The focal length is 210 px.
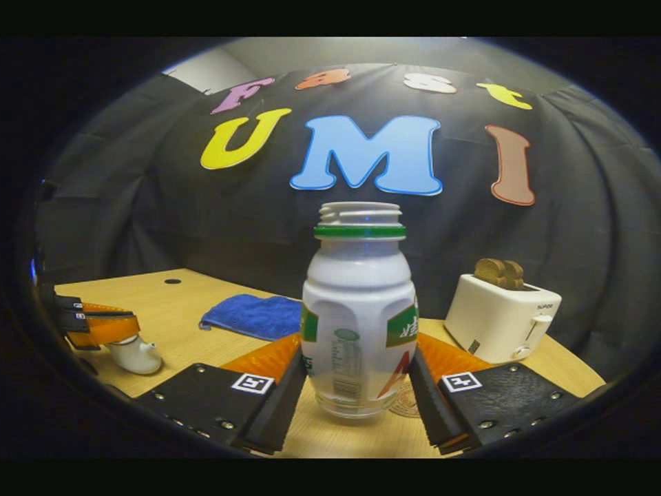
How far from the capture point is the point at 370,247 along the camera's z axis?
0.085 m

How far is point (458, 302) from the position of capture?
332 millimetres

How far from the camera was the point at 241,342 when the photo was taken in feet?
0.893

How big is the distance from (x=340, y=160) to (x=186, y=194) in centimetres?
44.1

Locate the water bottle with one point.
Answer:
(359, 317)

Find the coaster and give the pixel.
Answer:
[407,404]

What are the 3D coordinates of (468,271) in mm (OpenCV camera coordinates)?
(307, 54, 387)

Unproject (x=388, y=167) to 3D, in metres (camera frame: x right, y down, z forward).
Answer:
(0.124, -0.203, 0.414)

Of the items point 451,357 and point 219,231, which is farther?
point 219,231

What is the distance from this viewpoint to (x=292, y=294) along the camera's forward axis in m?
0.503

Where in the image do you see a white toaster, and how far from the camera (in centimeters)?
(500, 319), 19.9 centimeters

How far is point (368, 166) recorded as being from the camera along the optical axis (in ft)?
1.392

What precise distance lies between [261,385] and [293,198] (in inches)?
18.15

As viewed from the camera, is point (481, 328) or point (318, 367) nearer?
point (318, 367)

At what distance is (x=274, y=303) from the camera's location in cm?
40.0

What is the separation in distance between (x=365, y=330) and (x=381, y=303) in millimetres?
15

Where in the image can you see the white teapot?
(134, 355)

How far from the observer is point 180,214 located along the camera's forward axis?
48.4 centimetres

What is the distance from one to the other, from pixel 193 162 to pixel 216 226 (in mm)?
242

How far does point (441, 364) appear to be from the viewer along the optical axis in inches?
3.05

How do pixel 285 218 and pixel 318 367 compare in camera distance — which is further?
pixel 285 218
